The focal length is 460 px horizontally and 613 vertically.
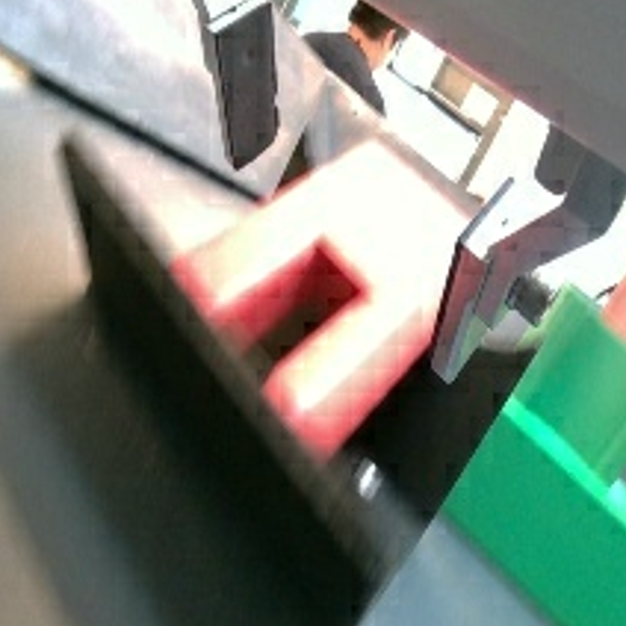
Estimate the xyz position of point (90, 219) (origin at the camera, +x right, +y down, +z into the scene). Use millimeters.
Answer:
(-62, -19, 128)

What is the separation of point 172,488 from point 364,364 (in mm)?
56

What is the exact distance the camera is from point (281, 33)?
0.577 metres

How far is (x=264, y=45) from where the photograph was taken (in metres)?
0.154

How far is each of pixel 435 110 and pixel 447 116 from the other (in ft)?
0.255

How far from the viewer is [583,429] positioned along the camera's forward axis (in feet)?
0.740

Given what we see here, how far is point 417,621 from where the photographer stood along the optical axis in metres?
0.142

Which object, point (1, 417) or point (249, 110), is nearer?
point (1, 417)

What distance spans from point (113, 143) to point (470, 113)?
280.3cm

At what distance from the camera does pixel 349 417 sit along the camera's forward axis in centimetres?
12.4

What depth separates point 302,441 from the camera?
3.59 inches

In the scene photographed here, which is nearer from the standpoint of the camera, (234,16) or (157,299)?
(157,299)

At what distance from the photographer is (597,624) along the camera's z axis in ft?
0.657

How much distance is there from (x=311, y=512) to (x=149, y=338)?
6.2 cm

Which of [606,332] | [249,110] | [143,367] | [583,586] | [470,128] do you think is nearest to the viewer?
[143,367]

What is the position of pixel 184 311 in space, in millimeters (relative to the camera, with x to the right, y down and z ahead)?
(-29, 0, 105)

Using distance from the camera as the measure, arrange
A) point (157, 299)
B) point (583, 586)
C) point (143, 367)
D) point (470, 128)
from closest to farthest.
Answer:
point (157, 299) → point (143, 367) → point (583, 586) → point (470, 128)

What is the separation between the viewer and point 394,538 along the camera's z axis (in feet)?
0.508

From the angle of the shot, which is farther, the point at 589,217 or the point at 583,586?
the point at 583,586

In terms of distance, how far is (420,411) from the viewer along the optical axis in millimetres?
176

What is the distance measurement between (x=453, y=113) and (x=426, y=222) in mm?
2877

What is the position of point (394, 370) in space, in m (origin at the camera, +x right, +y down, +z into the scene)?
(0.024, 0.013, 0.135)

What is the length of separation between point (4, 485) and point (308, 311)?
0.097m
